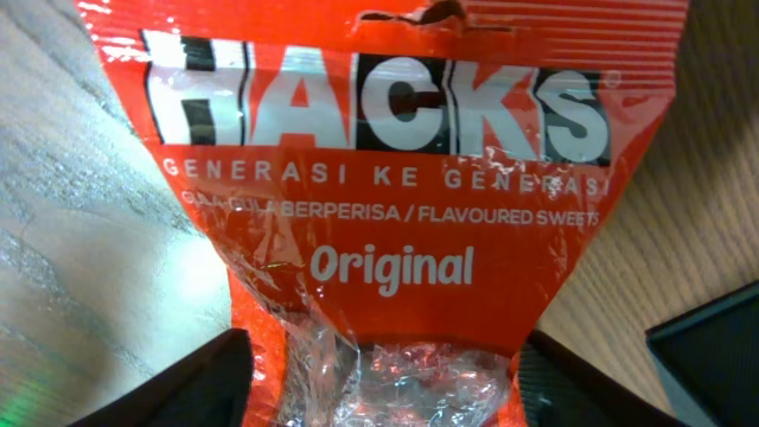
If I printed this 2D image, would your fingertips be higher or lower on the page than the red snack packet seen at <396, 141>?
Lower.
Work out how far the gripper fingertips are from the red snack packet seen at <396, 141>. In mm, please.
Around 55mm.
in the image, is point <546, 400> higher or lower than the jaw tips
Lower.
